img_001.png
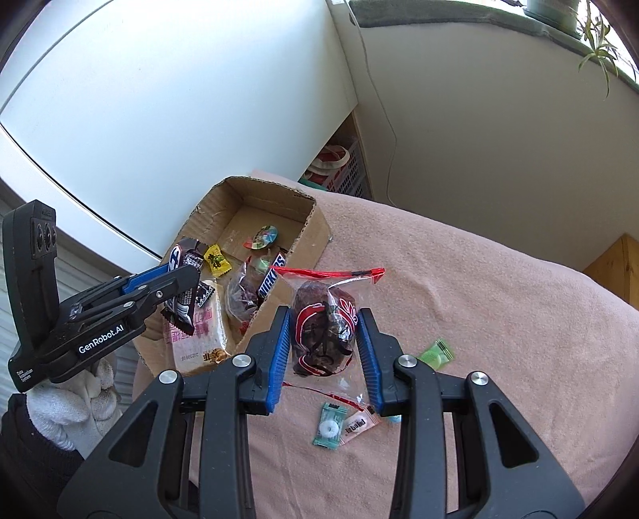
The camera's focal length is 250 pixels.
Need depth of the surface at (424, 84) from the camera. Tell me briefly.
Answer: I'd say 43.6 cm.
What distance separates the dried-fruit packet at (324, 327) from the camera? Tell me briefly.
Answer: That's 9.9 cm.
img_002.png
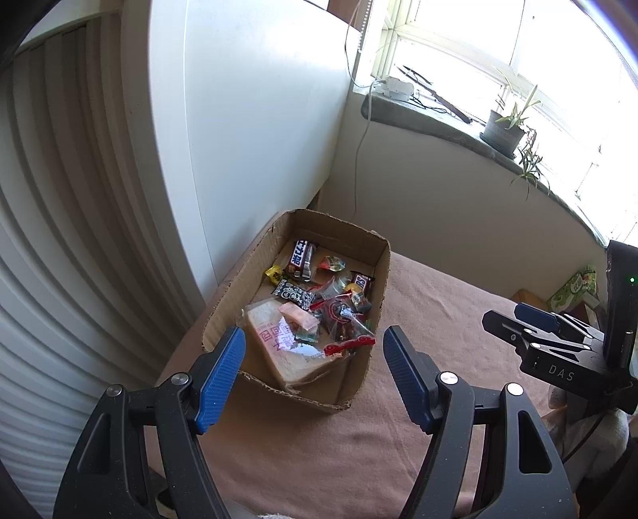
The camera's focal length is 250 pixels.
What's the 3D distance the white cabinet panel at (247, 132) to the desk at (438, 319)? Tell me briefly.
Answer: It comes to 39.4 cm.
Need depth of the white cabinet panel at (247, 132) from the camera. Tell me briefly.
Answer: Somewhere near 26.3 cm.
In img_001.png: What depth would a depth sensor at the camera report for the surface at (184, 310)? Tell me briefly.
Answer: Somewhere near 17.8 cm.
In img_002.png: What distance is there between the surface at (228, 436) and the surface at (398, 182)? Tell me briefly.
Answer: The distance is about 79.3 cm.
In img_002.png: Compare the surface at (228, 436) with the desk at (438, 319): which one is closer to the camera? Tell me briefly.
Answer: Should be the surface at (228, 436).
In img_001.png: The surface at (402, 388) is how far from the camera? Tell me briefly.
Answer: 6.9 cm or so.
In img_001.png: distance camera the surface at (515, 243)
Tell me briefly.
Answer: Depth: 66.6 cm.
